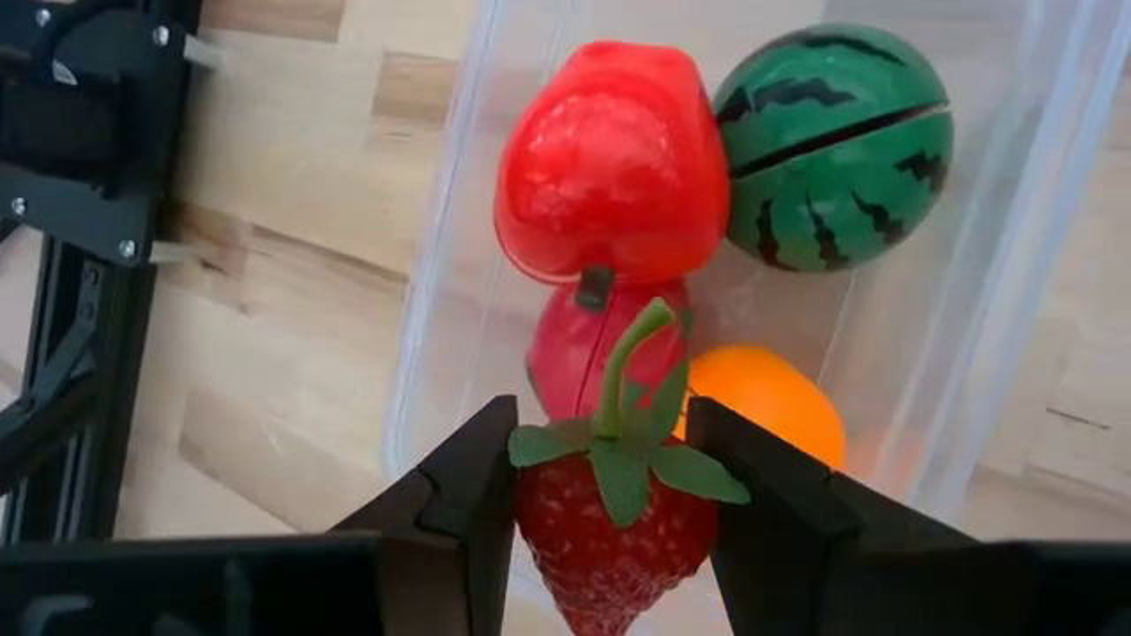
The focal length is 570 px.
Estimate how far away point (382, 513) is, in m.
0.062
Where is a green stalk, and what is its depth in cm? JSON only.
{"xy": [658, 317], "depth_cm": 9.9}
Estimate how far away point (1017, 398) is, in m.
0.164
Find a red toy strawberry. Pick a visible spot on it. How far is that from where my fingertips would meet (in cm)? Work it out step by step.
Where the fingertips would meet: pixel (618, 420), depth ≈ 10.9 cm
Red toy strawberry: pixel (622, 492), depth ≈ 8.3 cm
Forward = object depth − fingertip depth = 8.3 − 10.9 = -2.6 cm
Right of the fingertips ≈ -0.2 cm
Down from the fingertips ≈ 0.6 cm
Distance = √(forward² + right² + down²) = √((-2.6)² + (-0.2)² + 0.6²) = 2.7 cm
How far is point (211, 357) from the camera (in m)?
0.305
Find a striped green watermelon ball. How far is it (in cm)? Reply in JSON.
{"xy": [834, 121], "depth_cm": 12.5}
